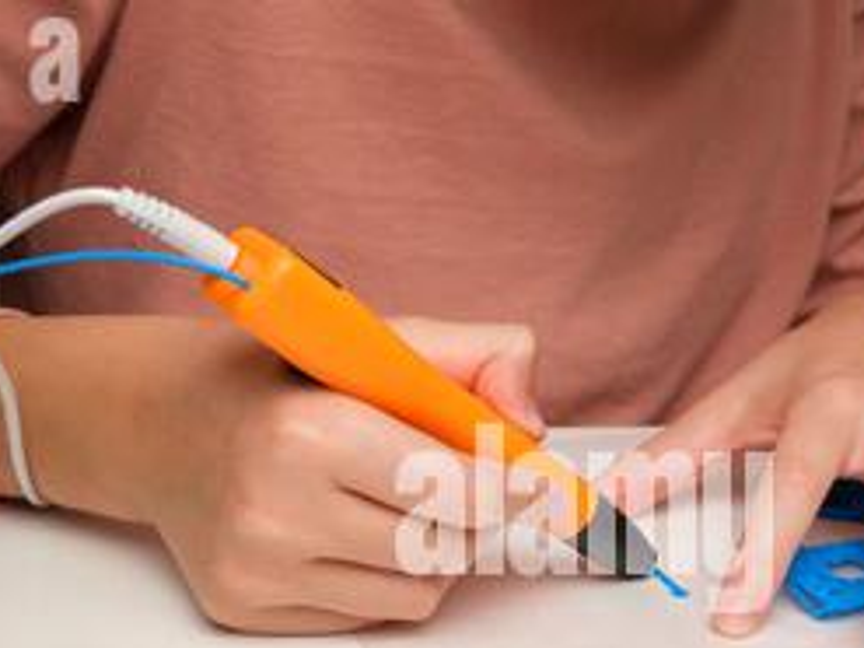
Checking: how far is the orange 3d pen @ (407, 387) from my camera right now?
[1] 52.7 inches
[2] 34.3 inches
2
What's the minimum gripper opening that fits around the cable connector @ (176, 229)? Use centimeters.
1.1 centimeters
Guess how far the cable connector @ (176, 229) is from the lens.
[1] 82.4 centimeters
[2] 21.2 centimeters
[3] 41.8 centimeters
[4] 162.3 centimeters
1
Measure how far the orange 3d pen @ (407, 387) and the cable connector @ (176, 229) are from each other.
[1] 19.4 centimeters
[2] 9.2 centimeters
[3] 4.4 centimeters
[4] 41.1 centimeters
2
